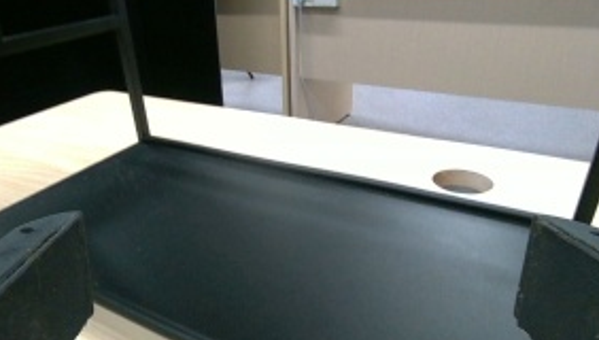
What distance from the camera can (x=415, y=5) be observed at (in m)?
1.392

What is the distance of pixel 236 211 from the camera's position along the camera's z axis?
1.037ft

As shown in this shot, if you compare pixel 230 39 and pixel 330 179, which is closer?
pixel 330 179

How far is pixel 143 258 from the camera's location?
0.270 meters

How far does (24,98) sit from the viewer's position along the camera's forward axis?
1097mm

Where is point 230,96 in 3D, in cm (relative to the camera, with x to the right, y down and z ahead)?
(-34.7, -36.2, 229.8)

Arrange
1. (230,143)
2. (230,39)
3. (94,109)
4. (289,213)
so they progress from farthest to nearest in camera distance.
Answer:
(230,39) > (94,109) > (230,143) > (289,213)

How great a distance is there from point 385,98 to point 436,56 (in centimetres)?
88.3

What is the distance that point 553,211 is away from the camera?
1.088ft

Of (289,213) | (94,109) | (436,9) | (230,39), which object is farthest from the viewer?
(230,39)

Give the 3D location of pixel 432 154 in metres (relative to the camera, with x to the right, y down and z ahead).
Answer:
(0.114, -0.013, 0.416)

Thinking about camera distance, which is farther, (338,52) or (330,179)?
(338,52)

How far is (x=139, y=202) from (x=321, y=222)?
0.133m

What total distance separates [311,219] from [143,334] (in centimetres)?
13.0

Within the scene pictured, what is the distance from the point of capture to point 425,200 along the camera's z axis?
323 mm

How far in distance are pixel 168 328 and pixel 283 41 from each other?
1.534 meters

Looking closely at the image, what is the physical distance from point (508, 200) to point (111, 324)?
280mm

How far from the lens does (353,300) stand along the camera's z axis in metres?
0.240

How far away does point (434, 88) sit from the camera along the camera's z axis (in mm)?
1466

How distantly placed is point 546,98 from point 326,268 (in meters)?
1.258

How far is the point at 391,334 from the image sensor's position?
21.9 centimetres

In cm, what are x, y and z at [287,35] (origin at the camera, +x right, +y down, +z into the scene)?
(-4.5, -46.9, 164.6)

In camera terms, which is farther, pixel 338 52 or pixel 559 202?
pixel 338 52
